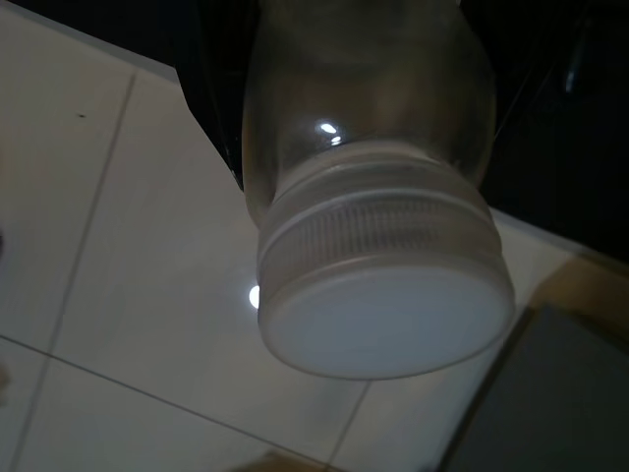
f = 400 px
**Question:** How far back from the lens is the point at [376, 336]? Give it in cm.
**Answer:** 6.8 centimeters

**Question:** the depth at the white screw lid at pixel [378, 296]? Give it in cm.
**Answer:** 6.0 centimeters

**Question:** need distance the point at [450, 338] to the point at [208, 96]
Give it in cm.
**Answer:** 6.2 centimeters

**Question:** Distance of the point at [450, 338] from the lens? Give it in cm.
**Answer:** 7.0 centimeters

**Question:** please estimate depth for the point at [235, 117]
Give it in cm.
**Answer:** 7.6 centimeters

